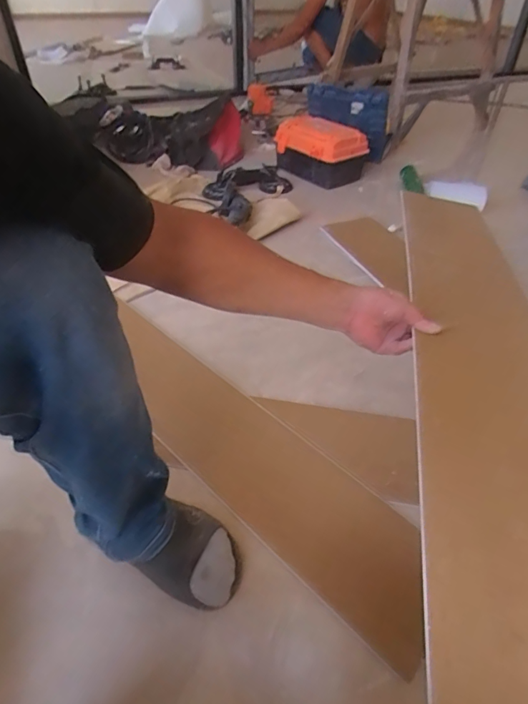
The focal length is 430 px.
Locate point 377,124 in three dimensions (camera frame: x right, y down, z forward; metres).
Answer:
(0.468, -0.939, 1.788)

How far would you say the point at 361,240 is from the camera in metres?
1.416

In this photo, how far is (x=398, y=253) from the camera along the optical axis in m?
1.341

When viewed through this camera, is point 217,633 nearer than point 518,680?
No

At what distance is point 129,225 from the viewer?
0.359 meters

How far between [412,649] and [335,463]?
0.281m

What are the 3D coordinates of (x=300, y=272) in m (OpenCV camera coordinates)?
(0.046, -0.100, 0.544)

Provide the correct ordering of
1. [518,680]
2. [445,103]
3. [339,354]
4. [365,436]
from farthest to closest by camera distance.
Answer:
[445,103] → [339,354] → [365,436] → [518,680]

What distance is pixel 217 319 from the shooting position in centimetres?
101.8

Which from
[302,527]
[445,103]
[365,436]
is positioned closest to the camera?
[302,527]

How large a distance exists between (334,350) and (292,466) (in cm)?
27.7

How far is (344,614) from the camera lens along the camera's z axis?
573mm

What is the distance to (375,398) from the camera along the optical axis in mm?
859

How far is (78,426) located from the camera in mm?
355

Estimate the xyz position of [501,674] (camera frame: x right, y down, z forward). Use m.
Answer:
(0.157, 0.213, 0.287)

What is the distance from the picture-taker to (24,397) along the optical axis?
1.026 feet

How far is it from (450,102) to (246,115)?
114.4cm

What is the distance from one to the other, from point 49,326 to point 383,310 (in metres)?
0.398

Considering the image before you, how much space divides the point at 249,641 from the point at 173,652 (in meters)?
0.096

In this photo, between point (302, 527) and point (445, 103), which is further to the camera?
point (445, 103)

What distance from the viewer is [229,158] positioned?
1.850 metres

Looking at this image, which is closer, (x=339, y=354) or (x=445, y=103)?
(x=339, y=354)

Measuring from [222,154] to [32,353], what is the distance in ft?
5.834
